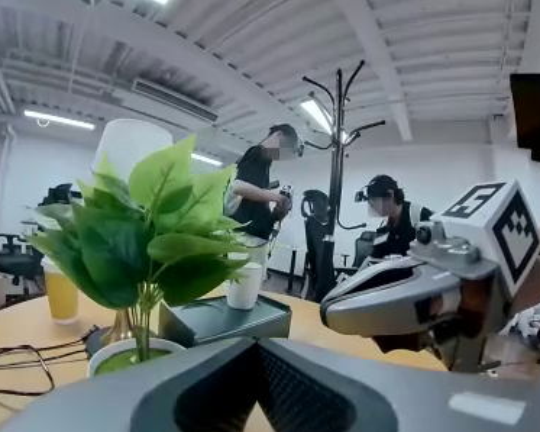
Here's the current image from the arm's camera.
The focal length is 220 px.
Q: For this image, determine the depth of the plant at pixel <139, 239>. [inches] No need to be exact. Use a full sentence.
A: The camera sees the plant at pixel <139, 239> at a depth of 6 in.
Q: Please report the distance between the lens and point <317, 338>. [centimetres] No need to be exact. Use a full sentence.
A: The depth of point <317, 338> is 48 cm.
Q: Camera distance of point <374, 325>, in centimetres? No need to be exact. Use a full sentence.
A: The depth of point <374, 325> is 13 cm.
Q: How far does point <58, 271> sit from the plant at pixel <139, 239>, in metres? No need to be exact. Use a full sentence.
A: A string stretched from the plant at pixel <139, 239> to point <58, 271> would measure 0.37 m.
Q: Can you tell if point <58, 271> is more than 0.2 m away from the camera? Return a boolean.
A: True
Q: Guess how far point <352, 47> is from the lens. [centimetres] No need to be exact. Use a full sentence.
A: Seen from the camera, point <352, 47> lies at a depth of 202 cm.
